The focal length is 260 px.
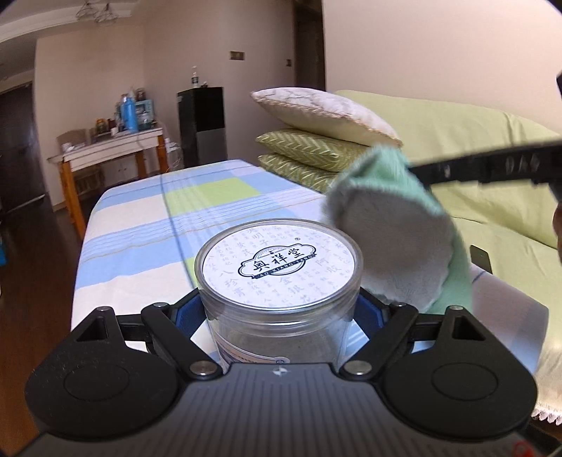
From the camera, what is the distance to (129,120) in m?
1.97

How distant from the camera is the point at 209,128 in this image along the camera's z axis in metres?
2.00

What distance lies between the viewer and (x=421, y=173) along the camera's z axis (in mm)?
165

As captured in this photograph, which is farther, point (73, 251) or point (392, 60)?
point (73, 251)

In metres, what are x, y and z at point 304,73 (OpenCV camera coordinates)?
(0.251, -1.733, 2.530)

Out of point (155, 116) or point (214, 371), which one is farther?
point (155, 116)

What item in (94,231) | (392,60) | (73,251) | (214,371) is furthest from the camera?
(73,251)

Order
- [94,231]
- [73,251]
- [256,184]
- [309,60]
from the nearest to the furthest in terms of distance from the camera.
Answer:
[94,231], [256,184], [73,251], [309,60]

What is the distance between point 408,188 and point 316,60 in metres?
2.90

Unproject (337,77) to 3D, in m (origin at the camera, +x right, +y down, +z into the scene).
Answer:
(0.327, -0.894, 1.334)

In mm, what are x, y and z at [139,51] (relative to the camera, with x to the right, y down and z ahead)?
(-1924, -2404, 2538)

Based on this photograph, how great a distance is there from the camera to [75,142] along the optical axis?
7.078 feet

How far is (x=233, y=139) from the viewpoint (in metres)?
2.20

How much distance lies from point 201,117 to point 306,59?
4.720ft

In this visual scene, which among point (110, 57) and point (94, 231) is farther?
point (110, 57)

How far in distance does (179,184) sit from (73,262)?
151.1 centimetres

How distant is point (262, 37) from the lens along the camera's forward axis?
2032 millimetres

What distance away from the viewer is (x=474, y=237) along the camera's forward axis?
29.77 inches

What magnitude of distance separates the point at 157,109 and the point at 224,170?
284.8 cm

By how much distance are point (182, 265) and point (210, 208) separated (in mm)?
164

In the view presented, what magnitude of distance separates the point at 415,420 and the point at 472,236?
3.218ft

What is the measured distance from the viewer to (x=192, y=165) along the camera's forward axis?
210.0 centimetres

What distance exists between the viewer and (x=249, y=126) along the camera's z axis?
227.9 centimetres
